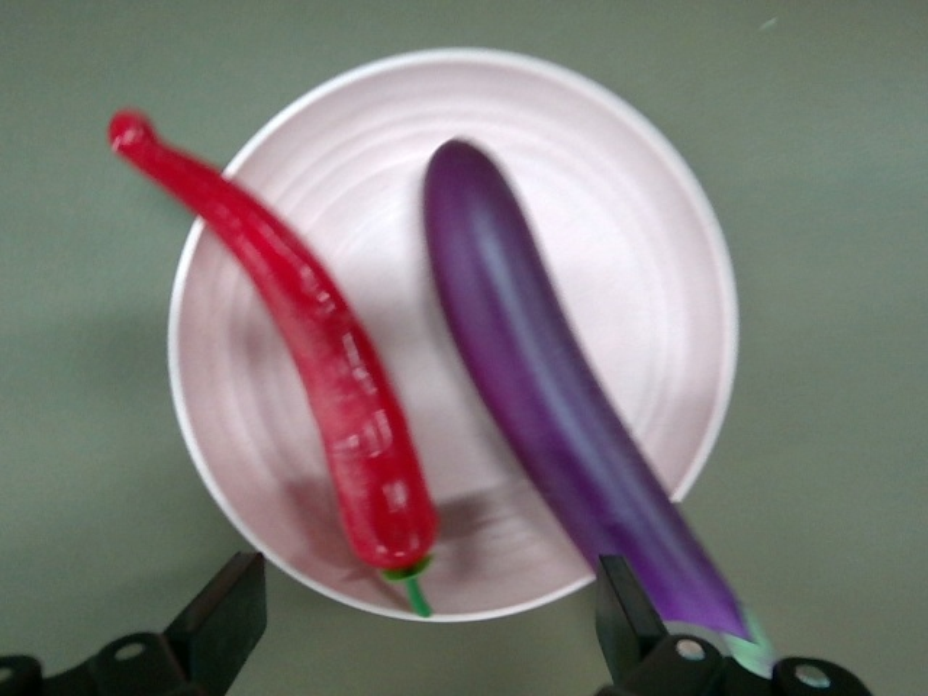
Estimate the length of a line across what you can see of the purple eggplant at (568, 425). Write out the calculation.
Real size ≈ 16.6 cm
Edges: (427, 169), (676, 620)
Size in pixels = sqrt((676 - 427)^2 + (620 - 169)^2) = 515 px
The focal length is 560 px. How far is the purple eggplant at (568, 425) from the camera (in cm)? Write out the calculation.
Distance from the camera = focal length * real size / size in pixels = 560 * 16.6 / 515 = 18.1 cm
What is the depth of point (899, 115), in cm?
24.1
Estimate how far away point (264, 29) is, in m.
0.191
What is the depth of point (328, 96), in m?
0.172
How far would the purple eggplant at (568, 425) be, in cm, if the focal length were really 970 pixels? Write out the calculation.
Distance from the camera = focal length * real size / size in pixels = 970 * 16.6 / 515 = 31.3 cm
